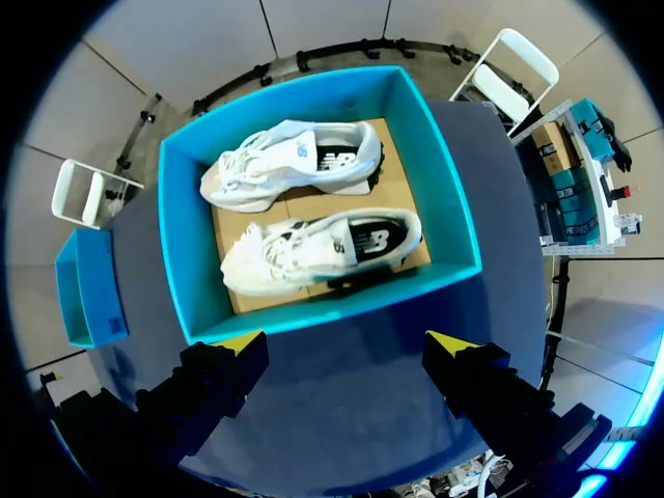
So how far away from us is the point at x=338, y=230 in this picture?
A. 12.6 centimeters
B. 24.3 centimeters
B
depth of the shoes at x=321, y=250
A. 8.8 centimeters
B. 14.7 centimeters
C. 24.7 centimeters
C
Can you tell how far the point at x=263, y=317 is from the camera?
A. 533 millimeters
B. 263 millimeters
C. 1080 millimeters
B
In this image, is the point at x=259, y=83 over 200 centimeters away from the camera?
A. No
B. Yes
A
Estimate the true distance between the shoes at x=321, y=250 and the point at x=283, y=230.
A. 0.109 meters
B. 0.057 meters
B
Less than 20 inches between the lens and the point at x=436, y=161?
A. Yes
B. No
A
